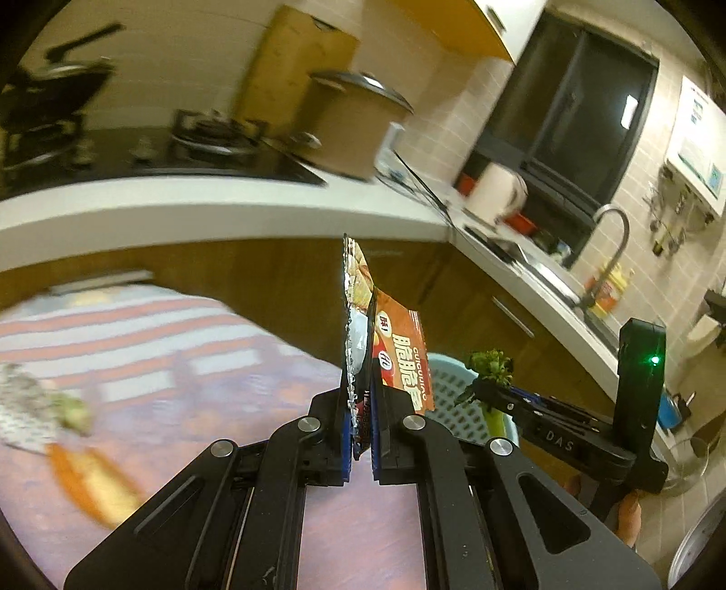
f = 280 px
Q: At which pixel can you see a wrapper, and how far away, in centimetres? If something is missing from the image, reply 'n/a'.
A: column 399, row 359, 14.9 cm
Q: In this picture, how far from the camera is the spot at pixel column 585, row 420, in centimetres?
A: 15.7 cm
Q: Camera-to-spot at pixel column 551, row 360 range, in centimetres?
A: 55.5 cm
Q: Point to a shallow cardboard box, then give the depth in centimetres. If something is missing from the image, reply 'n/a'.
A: n/a
